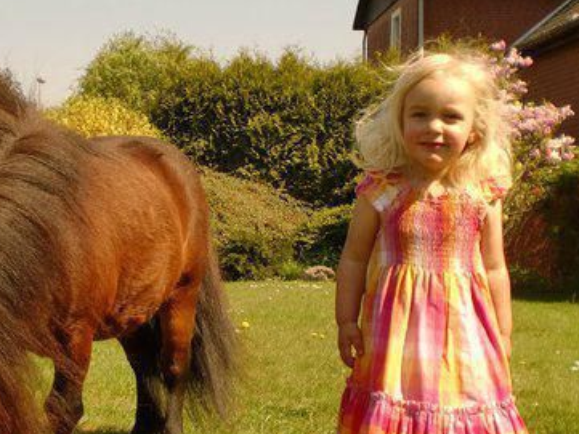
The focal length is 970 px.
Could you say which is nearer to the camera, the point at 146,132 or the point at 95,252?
the point at 95,252

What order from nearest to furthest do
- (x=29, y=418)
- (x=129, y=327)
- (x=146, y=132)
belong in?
(x=29, y=418) < (x=129, y=327) < (x=146, y=132)

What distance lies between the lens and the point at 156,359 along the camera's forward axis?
5.18m

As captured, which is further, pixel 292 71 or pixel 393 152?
pixel 292 71

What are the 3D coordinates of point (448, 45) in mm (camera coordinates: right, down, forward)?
(2385, -2578, 15179)

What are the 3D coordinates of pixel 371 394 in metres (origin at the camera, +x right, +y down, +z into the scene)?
(0.27, 0.60, 3.25)

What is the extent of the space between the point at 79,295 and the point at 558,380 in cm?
430

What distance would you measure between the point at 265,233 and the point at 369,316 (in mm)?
13597

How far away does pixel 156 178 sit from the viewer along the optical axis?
4850 millimetres

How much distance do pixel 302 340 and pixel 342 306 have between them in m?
5.60

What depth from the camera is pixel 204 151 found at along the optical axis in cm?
1903

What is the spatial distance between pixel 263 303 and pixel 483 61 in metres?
8.81

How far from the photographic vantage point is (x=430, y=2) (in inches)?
1096

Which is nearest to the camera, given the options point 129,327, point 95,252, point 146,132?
point 95,252

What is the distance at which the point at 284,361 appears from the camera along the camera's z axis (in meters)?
7.77

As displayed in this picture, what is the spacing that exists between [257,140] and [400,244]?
15759 millimetres

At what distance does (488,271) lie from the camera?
11.2ft

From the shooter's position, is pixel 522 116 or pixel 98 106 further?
pixel 98 106

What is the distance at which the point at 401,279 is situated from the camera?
329cm

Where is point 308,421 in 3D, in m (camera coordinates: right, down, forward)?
(0.12, 1.23, 5.73)

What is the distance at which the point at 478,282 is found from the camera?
3324 millimetres

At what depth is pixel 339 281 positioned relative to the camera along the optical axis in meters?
3.52

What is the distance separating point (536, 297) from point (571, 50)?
947 cm
